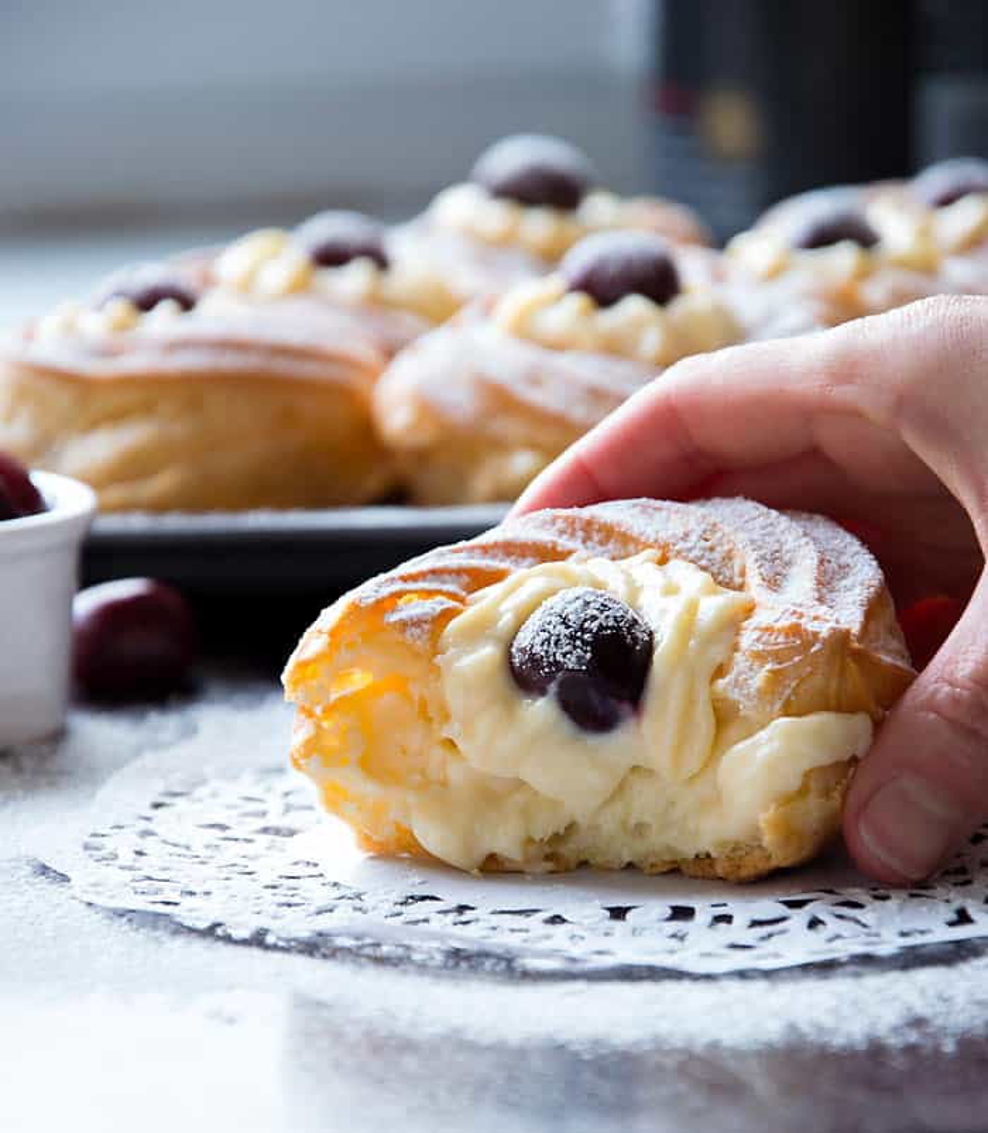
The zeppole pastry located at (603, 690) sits 45.1 centimeters from the camera.
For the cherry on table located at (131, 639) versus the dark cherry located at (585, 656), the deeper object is the cherry on table.
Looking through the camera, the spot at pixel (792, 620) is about 45.4 centimeters away.
